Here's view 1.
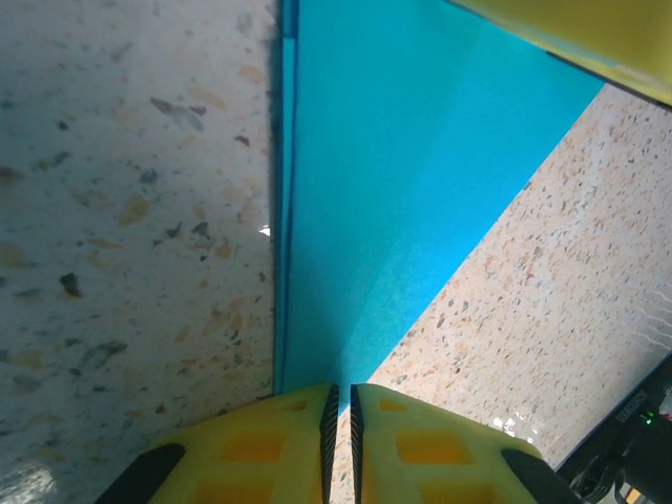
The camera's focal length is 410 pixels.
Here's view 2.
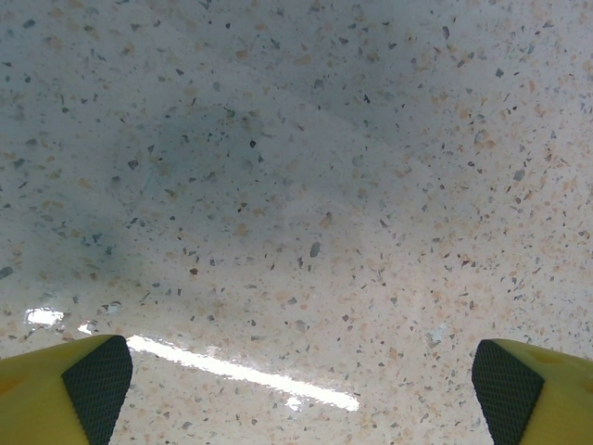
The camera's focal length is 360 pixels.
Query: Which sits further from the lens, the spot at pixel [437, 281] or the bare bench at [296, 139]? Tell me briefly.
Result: I'd go with the spot at pixel [437, 281].
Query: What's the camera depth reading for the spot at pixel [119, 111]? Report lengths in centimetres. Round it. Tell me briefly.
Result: 10 cm.
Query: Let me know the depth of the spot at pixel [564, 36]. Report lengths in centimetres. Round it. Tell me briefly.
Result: Roughly 13 cm from the viewpoint.
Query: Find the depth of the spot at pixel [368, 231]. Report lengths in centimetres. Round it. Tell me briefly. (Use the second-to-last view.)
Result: Depth: 8 cm.
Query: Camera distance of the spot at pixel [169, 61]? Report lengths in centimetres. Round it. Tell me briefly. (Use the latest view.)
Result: Roughly 11 cm.
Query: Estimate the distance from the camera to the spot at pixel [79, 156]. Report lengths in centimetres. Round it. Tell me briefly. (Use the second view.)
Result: The spot at pixel [79, 156] sits about 10 cm away.
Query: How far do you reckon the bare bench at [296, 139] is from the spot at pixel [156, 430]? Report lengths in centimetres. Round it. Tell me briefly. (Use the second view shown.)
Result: roughly 11 cm
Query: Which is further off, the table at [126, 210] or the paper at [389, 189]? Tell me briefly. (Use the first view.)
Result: The paper is more distant.
